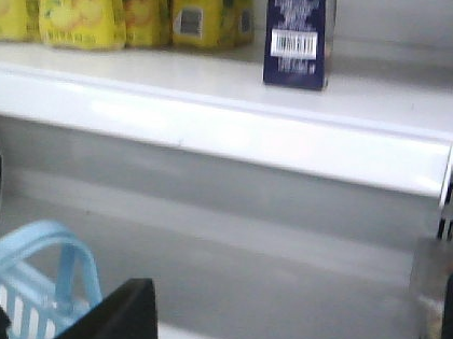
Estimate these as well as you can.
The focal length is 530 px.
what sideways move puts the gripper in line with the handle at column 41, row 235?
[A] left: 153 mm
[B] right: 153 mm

[A] left: 153 mm

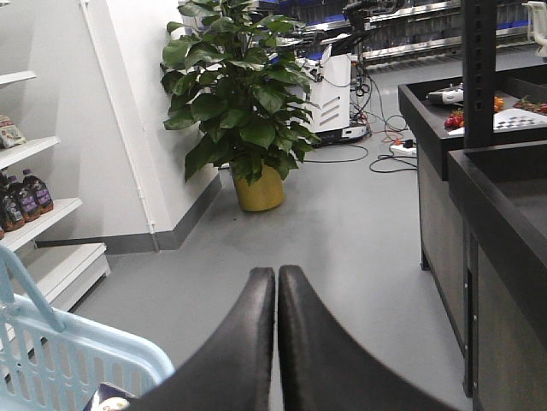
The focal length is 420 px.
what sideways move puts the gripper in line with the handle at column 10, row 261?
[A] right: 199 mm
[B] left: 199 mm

[B] left: 199 mm

